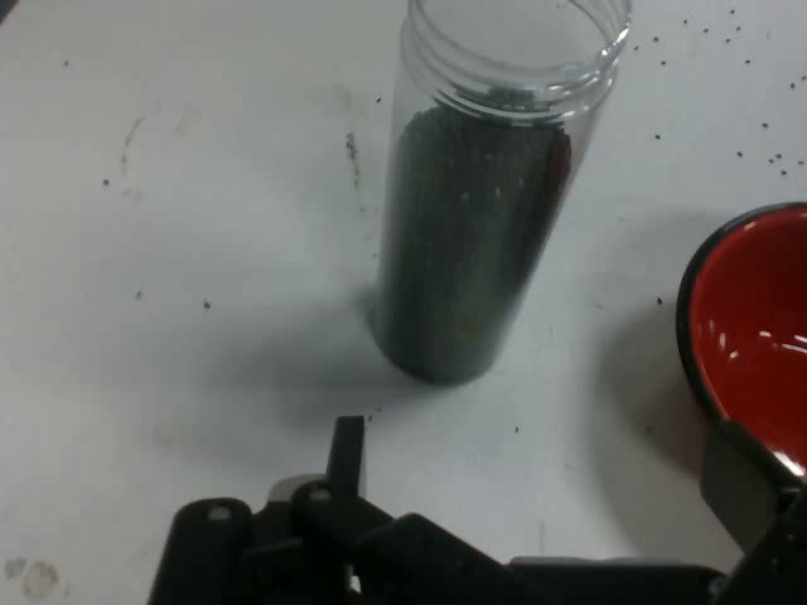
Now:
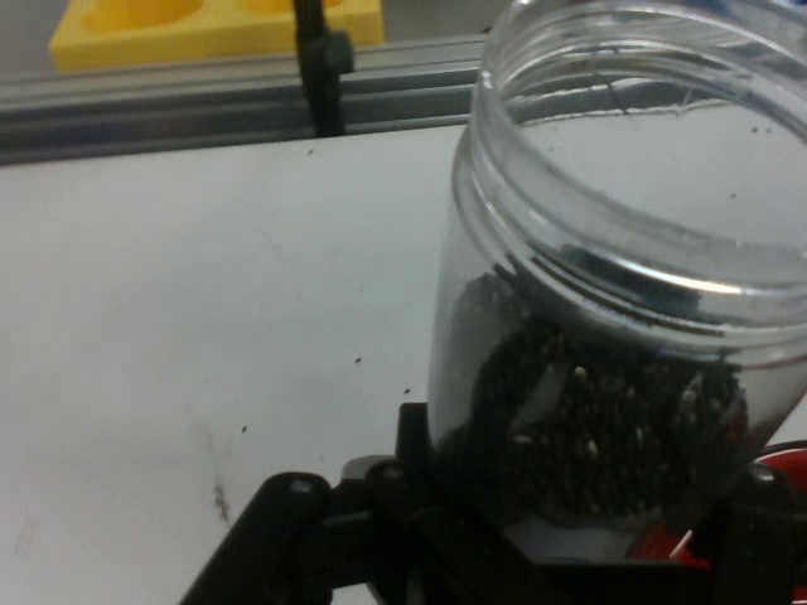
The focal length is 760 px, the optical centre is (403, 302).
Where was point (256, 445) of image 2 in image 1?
[386, 117]
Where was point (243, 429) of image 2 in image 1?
[378, 102]
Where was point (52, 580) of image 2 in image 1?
[205, 160]
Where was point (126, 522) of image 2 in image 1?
[271, 138]
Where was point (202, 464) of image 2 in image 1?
[339, 117]
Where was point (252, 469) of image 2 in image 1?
[380, 133]
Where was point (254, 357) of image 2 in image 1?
[396, 50]
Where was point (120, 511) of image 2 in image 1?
[267, 129]
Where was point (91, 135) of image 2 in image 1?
out of view
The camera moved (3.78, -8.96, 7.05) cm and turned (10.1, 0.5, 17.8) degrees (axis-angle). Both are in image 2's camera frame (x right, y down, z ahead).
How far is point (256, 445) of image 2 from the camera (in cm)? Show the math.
Match in image 1: (386, 117)
Lens distortion: small
Corrected for the turn = (386, 117) rotated by (-10.1, -0.5, -17.8) degrees = (346, 267)
Disparity in y = 267 - 445 = -178 px
Pixels from centre = 267 - 302 = -35 px
Depth = (focal length * move down - pixels from centre * move ahead) / disparity = (760 * (-8.96) - (-35) * 7.05) / (-178) = (-6809.6 - (-246.75)) / (-178) = -6562.85 / (-178) = 36.9 cm
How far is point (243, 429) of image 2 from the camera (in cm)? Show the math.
Match in image 1: (378, 102)
Lens distortion: small
Corrected for the turn = (378, 102) rotated by (-10.1, -0.5, -17.8) degrees = (334, 256)
Disparity in y = 256 - 429 = -173 px
Pixels from centre = 256 - 302 = -46 px
Depth = (focal length * move down - pixels from centre * move ahead) / disparity = (760 * (-8.96) - (-46) * 7.05) / (-173) = (-6809.6 - (-324.3)) / (-173) = -6485.3 / (-173) = 37.5 cm
